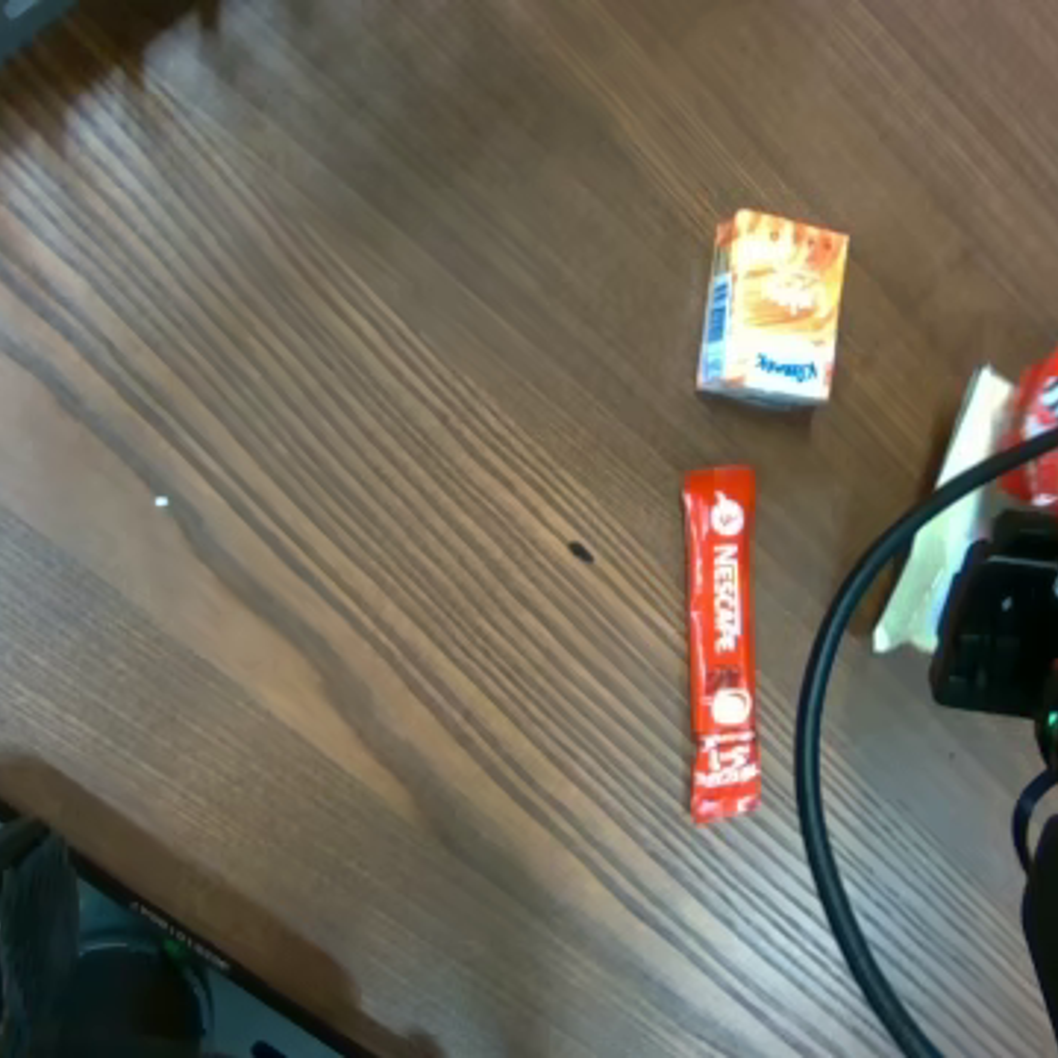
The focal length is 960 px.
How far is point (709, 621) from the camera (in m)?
0.415
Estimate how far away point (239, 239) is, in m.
0.361
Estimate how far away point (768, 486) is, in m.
0.431
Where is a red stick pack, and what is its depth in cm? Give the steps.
Position in the image: (721, 489)
Endpoints: (719, 468), (724, 815)
Span in pixels = sqrt((724 - 719)**2 + (815 - 468)**2) = 347 px
Real span ~ 15.5 cm
Distance from the camera = focal length * real span / span in pixels = 960 * 15.5 / 347 = 42.9 cm
